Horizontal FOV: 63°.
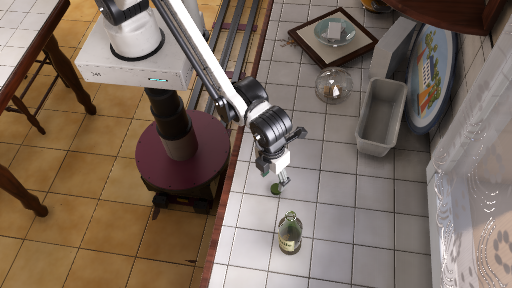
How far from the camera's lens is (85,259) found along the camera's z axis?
204.6 centimetres

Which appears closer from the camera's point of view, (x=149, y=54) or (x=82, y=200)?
(x=149, y=54)

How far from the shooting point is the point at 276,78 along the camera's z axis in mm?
1471

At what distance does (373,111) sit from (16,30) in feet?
5.191

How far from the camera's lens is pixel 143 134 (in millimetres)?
2123

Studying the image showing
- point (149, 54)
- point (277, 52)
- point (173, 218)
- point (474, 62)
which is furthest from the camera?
point (173, 218)

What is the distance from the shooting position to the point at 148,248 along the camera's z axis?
205.8cm

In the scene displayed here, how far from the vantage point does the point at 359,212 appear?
1175mm

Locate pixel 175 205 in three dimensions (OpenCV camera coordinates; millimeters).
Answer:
(-420, 321, 2179)

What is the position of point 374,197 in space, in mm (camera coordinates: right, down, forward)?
(339, 153, 1197)

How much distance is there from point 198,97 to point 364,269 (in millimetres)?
1697

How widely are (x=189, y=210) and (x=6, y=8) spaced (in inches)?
50.86

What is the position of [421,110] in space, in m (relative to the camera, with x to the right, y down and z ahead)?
(0.485, -0.098, 1.225)

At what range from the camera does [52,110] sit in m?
2.589

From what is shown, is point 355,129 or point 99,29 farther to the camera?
point 99,29

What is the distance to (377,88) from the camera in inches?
53.43

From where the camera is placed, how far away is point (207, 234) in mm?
2080

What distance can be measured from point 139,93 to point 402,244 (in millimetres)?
1968

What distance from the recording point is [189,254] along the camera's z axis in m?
2.029

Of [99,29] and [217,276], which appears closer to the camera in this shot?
[217,276]

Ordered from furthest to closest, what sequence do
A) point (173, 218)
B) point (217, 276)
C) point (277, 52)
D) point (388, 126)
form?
point (173, 218) → point (277, 52) → point (388, 126) → point (217, 276)

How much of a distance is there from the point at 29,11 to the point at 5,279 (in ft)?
4.192

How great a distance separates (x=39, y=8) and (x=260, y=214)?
1509 mm
